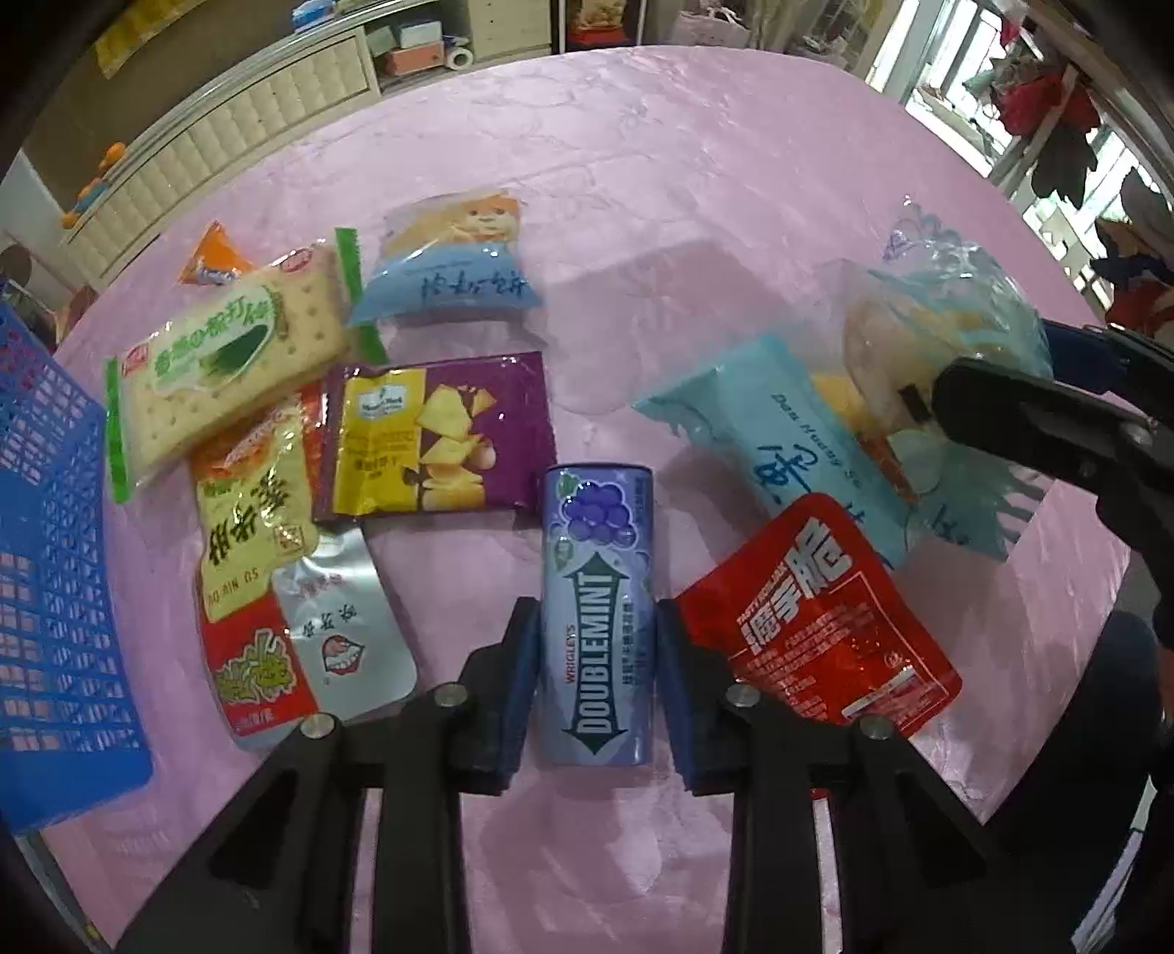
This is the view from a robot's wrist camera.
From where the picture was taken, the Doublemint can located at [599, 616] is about 105 millimetres away.
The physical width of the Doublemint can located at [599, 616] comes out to 28 millimetres.
